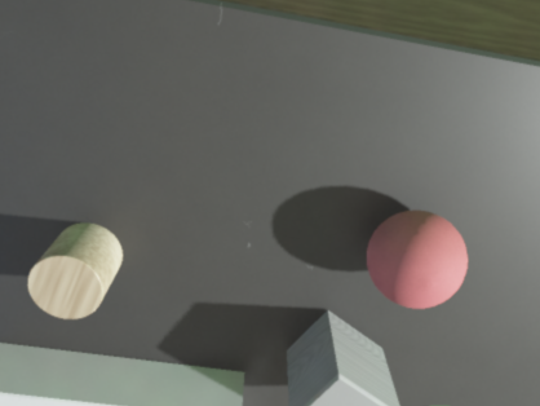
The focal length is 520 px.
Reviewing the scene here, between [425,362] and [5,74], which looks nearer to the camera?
[5,74]

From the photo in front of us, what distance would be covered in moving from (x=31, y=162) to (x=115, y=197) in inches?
1.52

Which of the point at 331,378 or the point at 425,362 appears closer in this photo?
the point at 331,378

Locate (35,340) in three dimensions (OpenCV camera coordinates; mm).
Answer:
(-120, 71, 272)

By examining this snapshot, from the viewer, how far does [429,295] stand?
0.695ft

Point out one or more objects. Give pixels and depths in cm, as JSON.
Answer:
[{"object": "box", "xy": [103, 404], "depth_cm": 24.5}, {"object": "block", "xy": [340, 385], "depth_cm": 22.1}, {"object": "ball", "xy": [416, 259], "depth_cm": 20.8}, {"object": "cylinder", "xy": [75, 272], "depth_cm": 21.9}]

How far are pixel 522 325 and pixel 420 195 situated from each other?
0.10 m

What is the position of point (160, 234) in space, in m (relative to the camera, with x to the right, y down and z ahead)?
(-0.051, 0.015, 0.248)

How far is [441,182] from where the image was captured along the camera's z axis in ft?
0.78

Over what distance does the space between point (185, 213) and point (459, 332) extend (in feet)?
0.50

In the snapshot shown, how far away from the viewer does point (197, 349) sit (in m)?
0.27

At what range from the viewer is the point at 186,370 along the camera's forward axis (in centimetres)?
27.3

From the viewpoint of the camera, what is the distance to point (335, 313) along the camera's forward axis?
0.27m

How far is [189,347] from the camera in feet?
0.90

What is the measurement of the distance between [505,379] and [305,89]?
19.3cm

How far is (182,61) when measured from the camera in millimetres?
218

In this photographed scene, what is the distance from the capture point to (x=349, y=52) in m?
0.22
